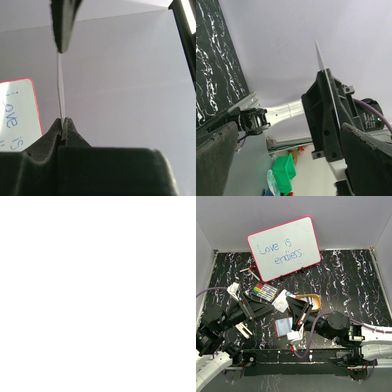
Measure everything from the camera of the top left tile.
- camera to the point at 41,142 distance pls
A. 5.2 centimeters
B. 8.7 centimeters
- B
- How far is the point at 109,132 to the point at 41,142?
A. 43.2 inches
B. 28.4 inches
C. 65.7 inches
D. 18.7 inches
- B
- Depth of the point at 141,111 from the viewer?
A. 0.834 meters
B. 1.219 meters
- A
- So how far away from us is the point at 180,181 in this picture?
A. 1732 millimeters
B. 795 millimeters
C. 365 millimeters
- B
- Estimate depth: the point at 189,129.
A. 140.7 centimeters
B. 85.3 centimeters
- B
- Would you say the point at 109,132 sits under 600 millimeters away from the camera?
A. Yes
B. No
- B
